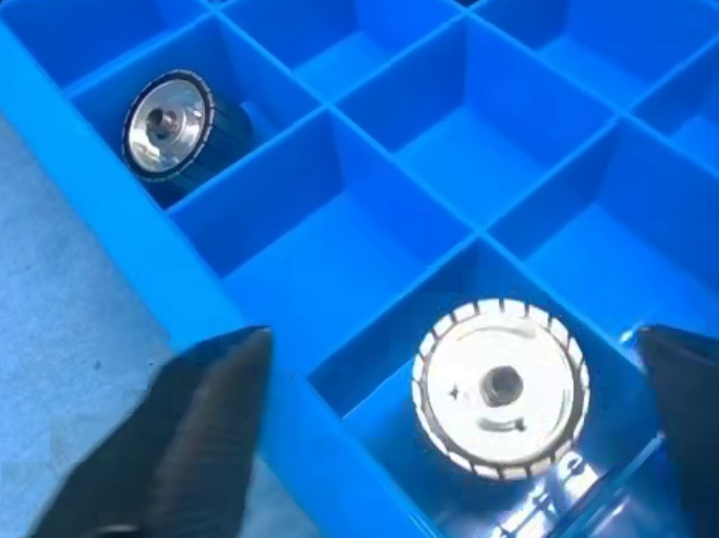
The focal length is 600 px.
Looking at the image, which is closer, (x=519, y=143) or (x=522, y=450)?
(x=522, y=450)

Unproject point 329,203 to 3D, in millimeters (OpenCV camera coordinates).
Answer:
(-9, -19, 179)

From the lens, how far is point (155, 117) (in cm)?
17.3

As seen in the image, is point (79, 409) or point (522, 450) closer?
point (522, 450)

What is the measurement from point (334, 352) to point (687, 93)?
12.8 cm

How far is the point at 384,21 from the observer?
200mm

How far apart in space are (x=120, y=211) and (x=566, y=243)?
115 millimetres

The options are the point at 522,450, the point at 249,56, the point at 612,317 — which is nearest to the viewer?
the point at 522,450

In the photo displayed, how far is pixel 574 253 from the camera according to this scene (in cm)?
16.3

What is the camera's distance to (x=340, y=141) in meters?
0.16

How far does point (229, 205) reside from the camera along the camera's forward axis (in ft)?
0.51

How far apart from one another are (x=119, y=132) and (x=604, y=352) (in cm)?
14.7

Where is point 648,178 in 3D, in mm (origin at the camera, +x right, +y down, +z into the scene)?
(75, -24, 150)

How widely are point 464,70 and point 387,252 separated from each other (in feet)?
0.20

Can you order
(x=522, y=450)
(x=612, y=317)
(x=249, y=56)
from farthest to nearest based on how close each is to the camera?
1. (x=249, y=56)
2. (x=612, y=317)
3. (x=522, y=450)

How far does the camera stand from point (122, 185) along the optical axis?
0.432ft

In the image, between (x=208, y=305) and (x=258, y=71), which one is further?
(x=258, y=71)

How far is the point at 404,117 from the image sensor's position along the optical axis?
7.01 inches

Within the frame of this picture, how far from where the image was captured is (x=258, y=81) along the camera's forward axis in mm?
181

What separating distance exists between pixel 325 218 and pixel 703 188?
0.10m

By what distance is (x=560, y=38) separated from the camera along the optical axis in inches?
7.90

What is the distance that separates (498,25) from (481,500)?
0.447ft

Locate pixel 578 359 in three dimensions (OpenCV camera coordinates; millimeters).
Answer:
(43, 18, 113)
